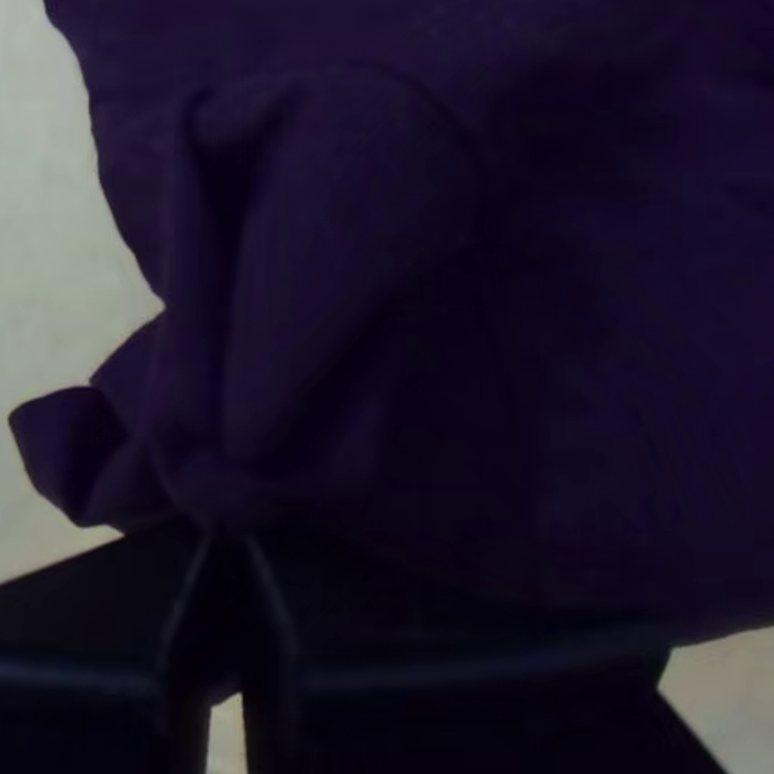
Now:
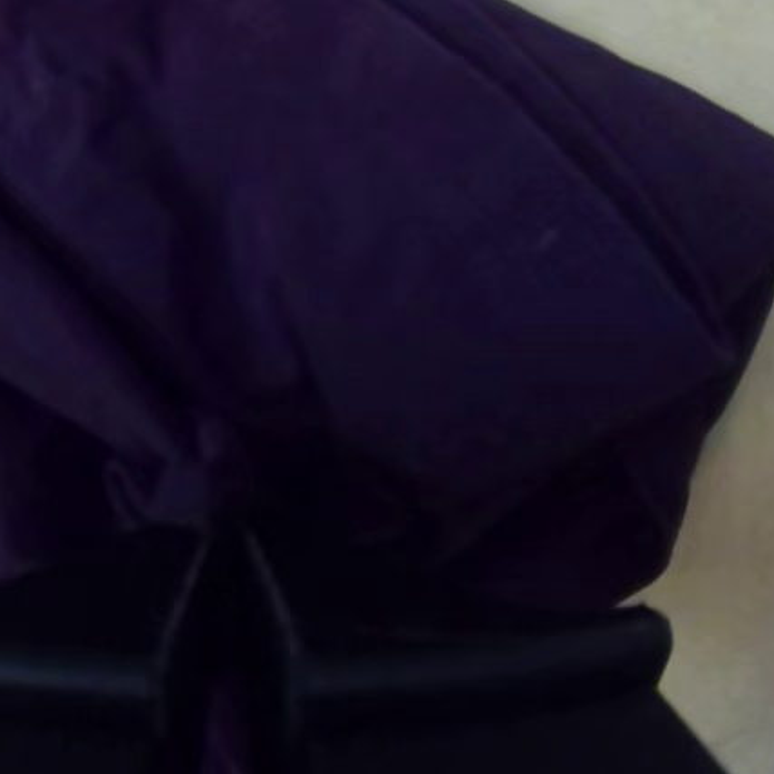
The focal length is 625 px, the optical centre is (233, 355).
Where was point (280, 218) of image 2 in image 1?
out of view
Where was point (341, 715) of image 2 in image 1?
on the gripper
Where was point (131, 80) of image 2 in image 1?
out of view
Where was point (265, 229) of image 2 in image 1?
out of view
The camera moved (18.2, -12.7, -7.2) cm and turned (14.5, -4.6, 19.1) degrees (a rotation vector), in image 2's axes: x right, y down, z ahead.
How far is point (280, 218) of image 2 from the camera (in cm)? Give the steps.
Match in image 1: out of view, so can't triangulate
Depth by eye ≈ 12.0 cm
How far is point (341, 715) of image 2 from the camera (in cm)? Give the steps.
Match in image 1: it moves with the camera, so can't triangulate
Depth by eye ≈ 3.7 cm
